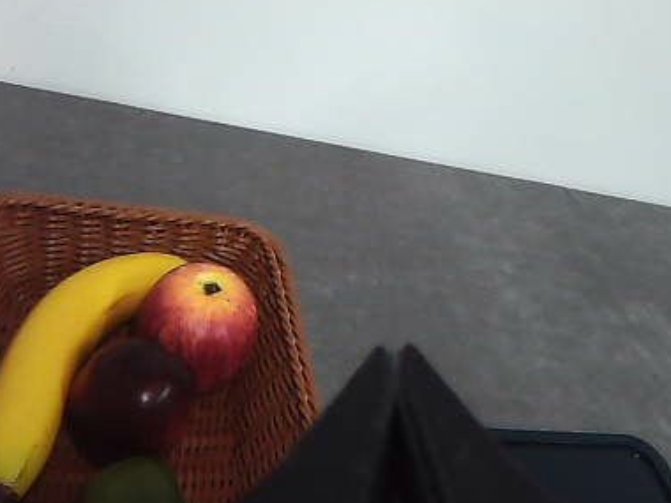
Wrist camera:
If this photo were mirrored horizontally, would the banana appear to the left or right of the red apple? -> right
If a laser pointer held at the red apple put its dot on the banana, in which direction across the image was it shining, left or right? -> left
In photo terms, if a rope tied to the maroon fruit @ (128,396) is pulled rightwards, does the maroon fruit @ (128,396) move away from the centre or toward the centre? -> toward the centre
If this photo were mirrored side-to-side, on which side of centre would the maroon fruit @ (128,396) be: left or right? -> right
